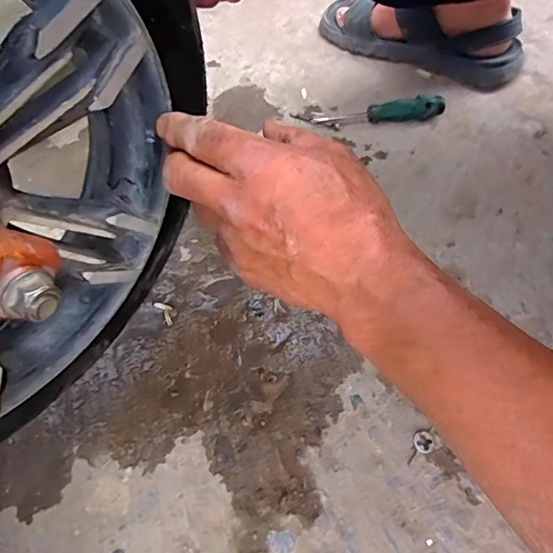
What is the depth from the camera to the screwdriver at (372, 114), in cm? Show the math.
Edges: (290, 117), (445, 102)
True size across the view ≈ 19.9 cm
Size in pixels = √((445 - 290)² + (117 - 102)²) = 156 px
Focal length ≈ 470 px
Depth = focal length · true size / size in pixels = 470 · 19.9 / 156 = 60.0 cm
